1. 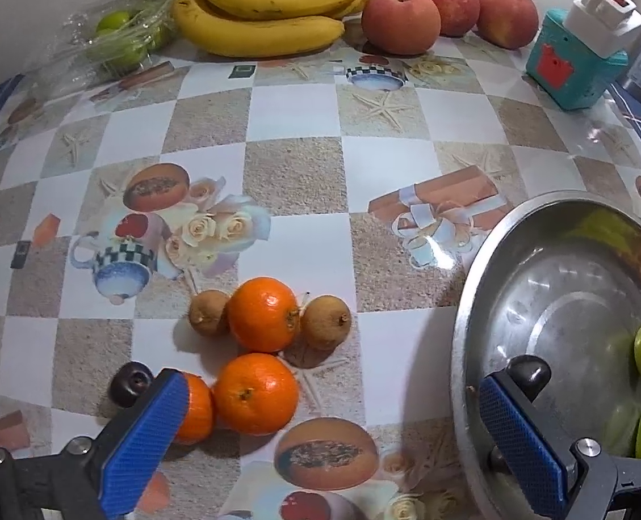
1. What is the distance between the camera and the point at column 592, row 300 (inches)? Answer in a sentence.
That's 7.3 inches.
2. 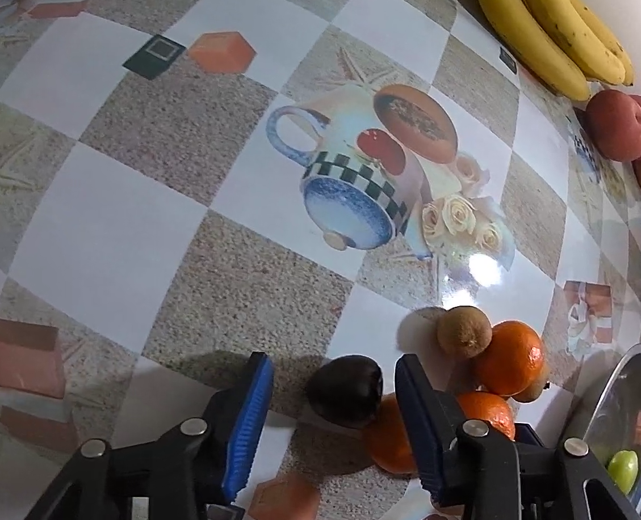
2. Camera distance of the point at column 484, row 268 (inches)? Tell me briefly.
6.7 inches from the camera.
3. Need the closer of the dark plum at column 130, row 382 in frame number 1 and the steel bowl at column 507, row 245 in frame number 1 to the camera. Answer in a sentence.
I'd say the dark plum.
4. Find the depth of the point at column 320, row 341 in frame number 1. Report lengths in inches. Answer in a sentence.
Its depth is about 6.5 inches.
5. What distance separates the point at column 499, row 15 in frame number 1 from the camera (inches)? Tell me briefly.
10.6 inches, roughly.
